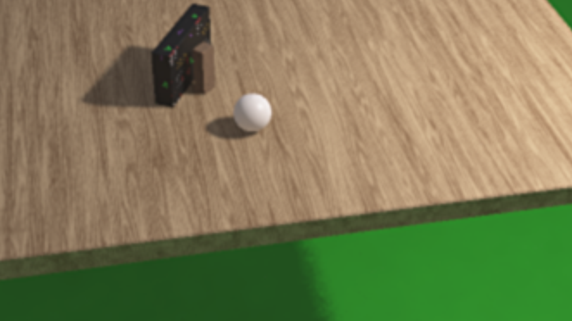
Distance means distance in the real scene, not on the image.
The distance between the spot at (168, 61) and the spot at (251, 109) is 0.111 m.
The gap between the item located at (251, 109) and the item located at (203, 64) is 0.065 m.
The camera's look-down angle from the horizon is 39°.
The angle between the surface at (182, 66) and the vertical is 0°.
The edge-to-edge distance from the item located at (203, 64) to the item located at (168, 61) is 0.010 m.
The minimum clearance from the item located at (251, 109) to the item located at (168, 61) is 0.079 m.
